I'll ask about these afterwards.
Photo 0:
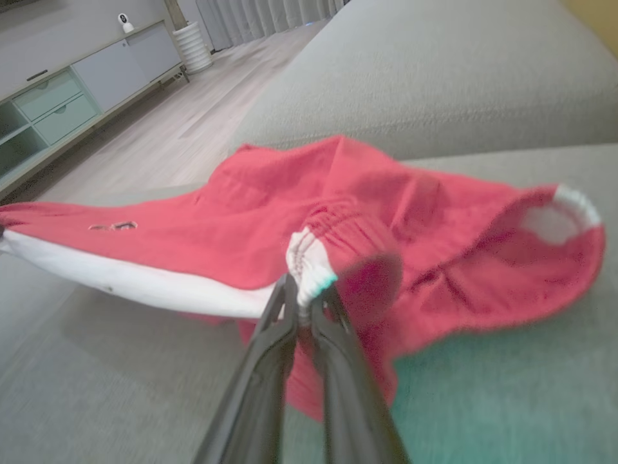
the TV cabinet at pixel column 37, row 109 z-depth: 1791 mm
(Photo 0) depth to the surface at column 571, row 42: 412 mm
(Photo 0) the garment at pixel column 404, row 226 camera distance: 155 mm
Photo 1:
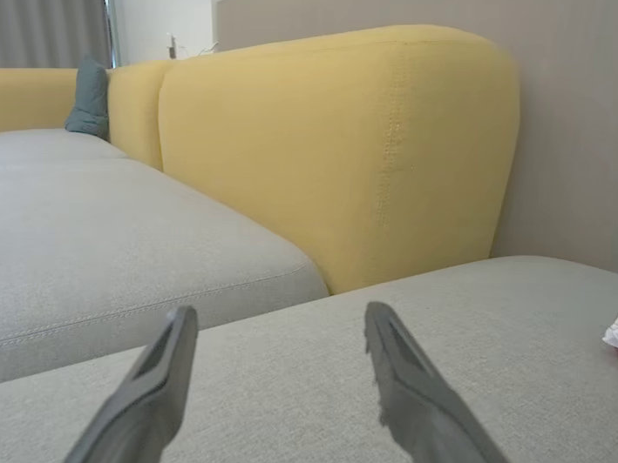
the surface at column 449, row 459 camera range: 64 mm
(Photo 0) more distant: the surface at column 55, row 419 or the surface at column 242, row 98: the surface at column 242, row 98
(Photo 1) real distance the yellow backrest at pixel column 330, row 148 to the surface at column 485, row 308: 353 mm
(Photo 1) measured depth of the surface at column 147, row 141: 1576 mm
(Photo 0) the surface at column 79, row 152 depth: 2262 mm
